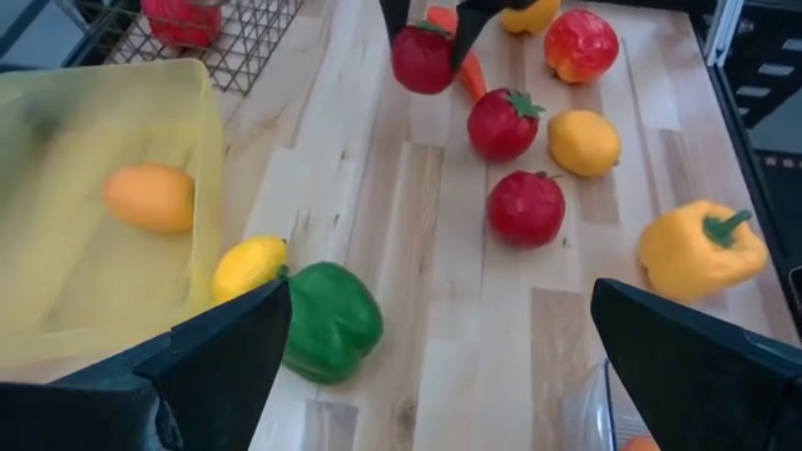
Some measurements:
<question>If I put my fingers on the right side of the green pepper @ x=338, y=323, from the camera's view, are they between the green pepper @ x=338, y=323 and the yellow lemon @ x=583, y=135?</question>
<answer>Yes.</answer>
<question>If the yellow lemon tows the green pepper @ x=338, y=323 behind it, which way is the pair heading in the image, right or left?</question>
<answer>Right.</answer>
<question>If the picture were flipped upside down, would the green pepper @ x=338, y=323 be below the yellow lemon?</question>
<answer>No.</answer>
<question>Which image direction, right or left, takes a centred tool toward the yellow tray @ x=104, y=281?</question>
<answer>Left.</answer>
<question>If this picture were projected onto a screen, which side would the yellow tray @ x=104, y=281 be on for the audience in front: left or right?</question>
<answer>Left.</answer>
